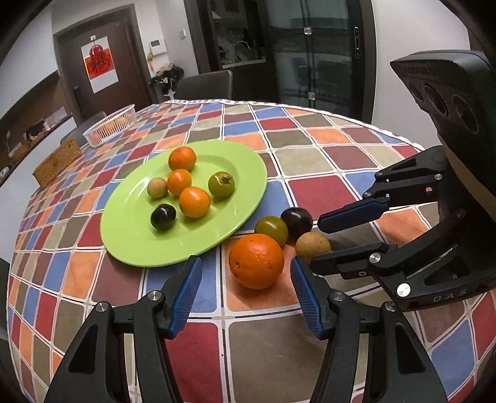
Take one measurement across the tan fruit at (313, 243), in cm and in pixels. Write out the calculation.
Physical span ≈ 2.6 cm
Edge pixels: (295, 253), (326, 238)
Span in the image = √((326 − 295)² + (253 − 238)²) = 34 px
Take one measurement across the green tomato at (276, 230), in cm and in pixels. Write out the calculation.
Physical span ≈ 2.7 cm
Edge pixels: (258, 221), (287, 236)
Span in the image = √((287 − 258)² + (236 − 221)²) = 33 px
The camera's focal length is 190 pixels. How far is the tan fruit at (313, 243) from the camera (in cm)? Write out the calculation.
Depth = focal length × physical span / span in the image = 190 × 2.6 / 34 = 14.5 cm
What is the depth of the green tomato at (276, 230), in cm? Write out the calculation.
Depth = focal length × physical span / span in the image = 190 × 2.7 / 33 = 15.5 cm
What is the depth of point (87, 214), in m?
0.243
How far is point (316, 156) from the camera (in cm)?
25.3
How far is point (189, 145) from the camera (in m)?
0.290
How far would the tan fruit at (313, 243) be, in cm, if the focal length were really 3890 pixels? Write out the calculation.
Depth = focal length × physical span / span in the image = 3890 × 2.6 / 34 = 297.5 cm
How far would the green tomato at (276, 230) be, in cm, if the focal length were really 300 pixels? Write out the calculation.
Depth = focal length × physical span / span in the image = 300 × 2.7 / 33 = 24.5 cm
